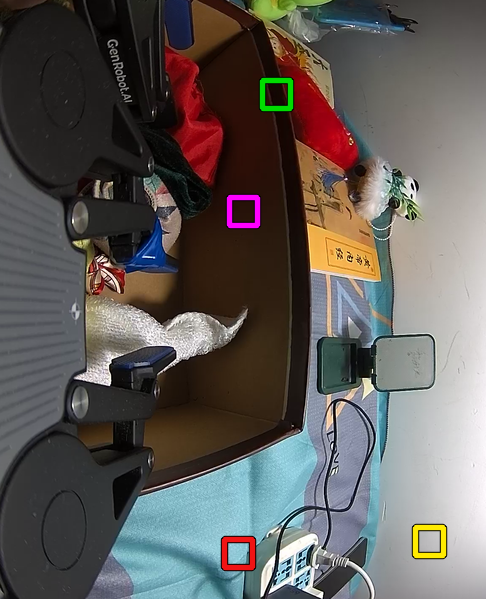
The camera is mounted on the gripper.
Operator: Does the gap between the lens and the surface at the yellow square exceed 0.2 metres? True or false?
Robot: True.
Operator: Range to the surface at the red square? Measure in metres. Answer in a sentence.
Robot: The image puts the surface at the red square at a depth of 0.221 metres.
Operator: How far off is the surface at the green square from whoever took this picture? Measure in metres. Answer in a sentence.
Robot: The surface at the green square has a depth from the camera of 0.195 metres.
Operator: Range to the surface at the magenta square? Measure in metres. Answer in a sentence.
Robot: Along the camera's viewing axis, the surface at the magenta square is 0.212 metres out.
